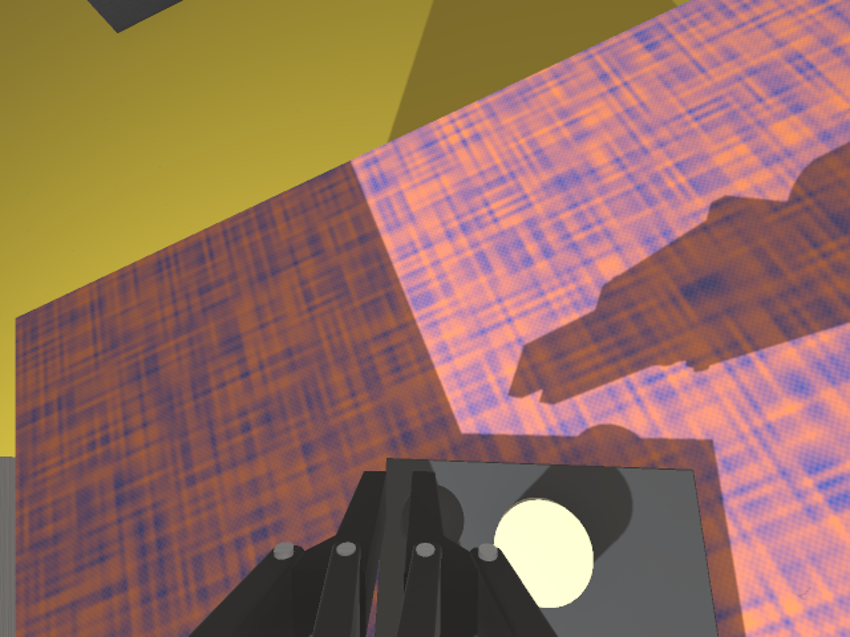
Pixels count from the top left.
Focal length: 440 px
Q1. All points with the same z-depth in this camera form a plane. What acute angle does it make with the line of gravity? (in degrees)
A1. 67

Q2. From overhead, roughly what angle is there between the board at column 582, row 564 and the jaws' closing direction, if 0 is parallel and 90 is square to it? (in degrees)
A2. 2

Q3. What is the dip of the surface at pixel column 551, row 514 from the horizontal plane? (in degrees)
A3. 0

